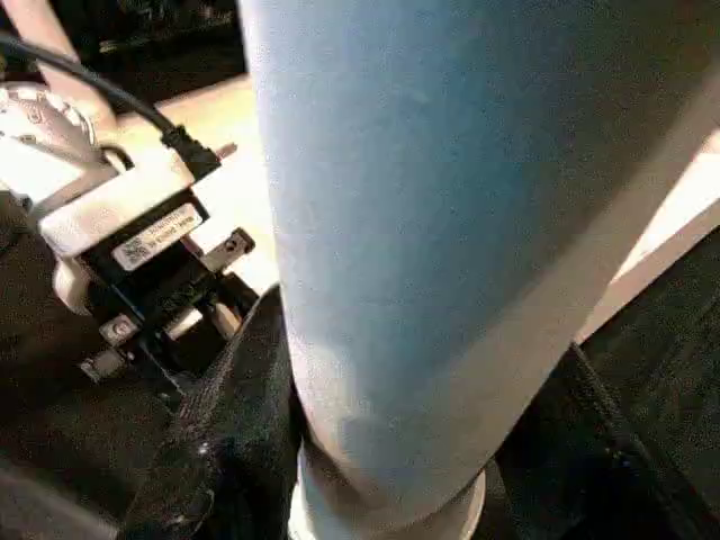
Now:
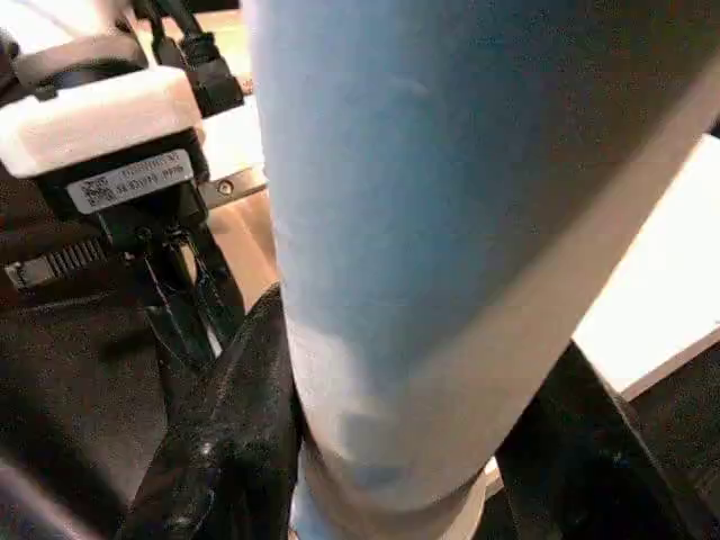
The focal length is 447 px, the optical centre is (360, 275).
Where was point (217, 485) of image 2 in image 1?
on the gripper
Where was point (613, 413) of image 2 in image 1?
on the gripper
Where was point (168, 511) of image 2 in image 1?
on the gripper
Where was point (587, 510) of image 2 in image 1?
on the gripper
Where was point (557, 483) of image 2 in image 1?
on the gripper
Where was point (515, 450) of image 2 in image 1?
on the gripper
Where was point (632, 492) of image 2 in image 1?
on the gripper
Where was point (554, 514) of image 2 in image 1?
on the gripper
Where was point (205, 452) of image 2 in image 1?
on the gripper
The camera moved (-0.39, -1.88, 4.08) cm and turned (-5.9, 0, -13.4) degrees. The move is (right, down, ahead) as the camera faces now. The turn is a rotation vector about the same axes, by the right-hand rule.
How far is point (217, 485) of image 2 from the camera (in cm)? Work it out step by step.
Match in image 1: it moves with the camera, so can't triangulate
Estimated depth ≈ 5.9 cm
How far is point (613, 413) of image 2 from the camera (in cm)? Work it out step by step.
Match in image 1: it moves with the camera, so can't triangulate
Estimated depth ≈ 6.9 cm
